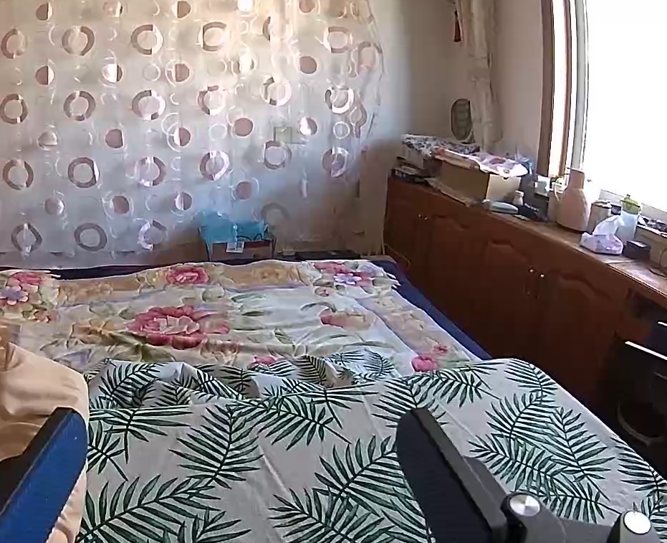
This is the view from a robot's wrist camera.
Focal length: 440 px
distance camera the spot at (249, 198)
around 2.12 metres
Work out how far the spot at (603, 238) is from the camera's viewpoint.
around 1.36 metres
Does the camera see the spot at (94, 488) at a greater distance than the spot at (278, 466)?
no
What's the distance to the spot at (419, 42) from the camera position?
around 2.21 metres
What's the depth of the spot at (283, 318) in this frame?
around 1.21 metres
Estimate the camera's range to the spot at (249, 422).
around 0.39 metres
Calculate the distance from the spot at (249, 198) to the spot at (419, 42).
around 1.30 metres
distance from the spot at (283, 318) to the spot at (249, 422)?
around 0.82 metres
